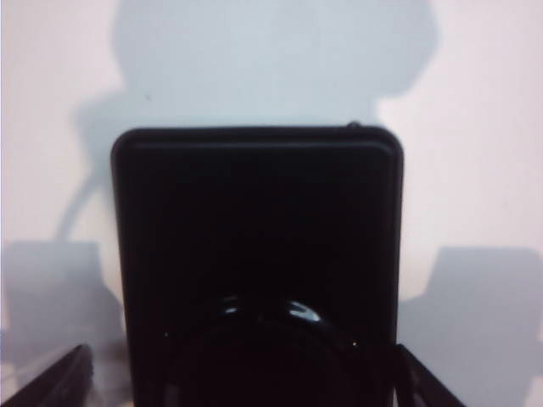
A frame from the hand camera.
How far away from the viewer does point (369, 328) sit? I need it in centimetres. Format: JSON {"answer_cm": 9.6}
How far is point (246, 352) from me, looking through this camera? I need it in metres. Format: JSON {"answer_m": 0.095}
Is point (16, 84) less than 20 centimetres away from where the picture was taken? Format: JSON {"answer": true}
